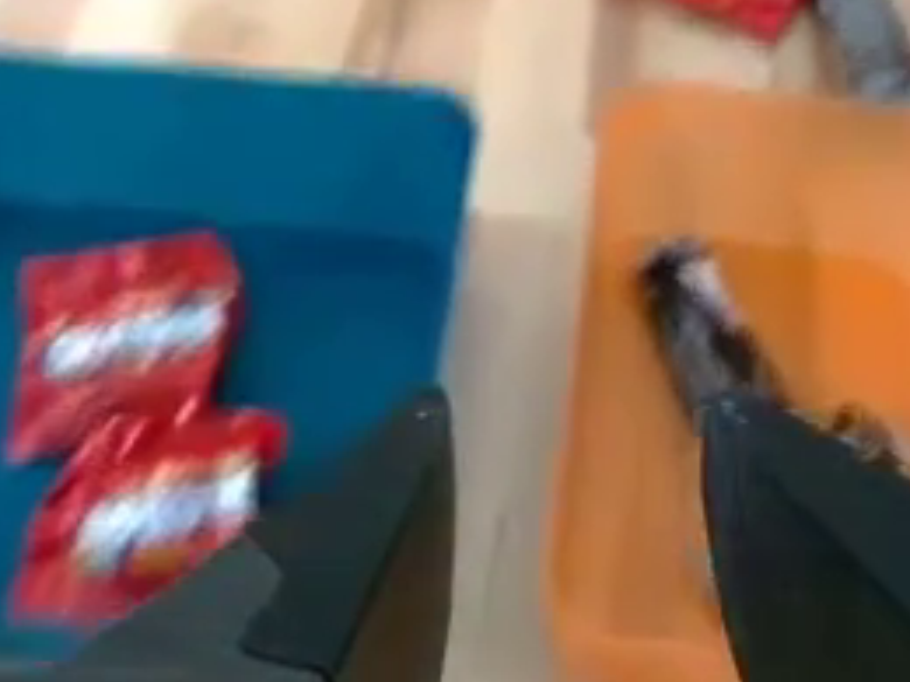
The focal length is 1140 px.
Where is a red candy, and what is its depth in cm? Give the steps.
Location: (131, 302)
Edge pixels: (17, 361), (231, 326)
Size in pixels = √((231 - 17)² + (361 - 326)²) = 217 px
Actual size ≈ 7.2 cm
Distance from the camera = focal length × actual size / size in pixels = 1140 × 7.2 / 217 = 37.8 cm
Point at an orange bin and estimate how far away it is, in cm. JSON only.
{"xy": [845, 197], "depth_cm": 39.2}
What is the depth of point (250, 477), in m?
0.334
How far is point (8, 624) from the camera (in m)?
0.280
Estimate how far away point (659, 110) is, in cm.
37.4
